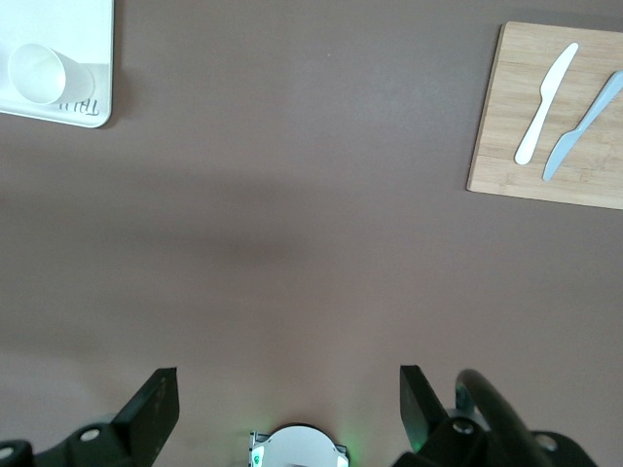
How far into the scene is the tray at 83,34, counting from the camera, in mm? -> approximately 550 mm
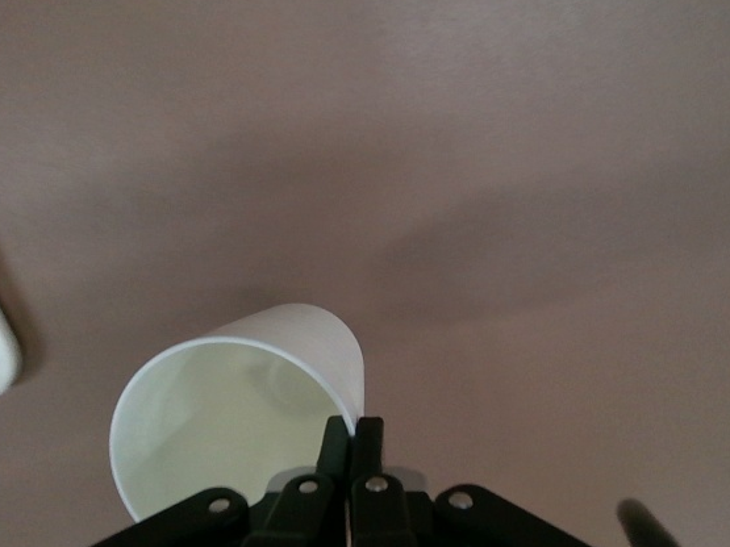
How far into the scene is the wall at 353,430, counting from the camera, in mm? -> approximately 150 mm
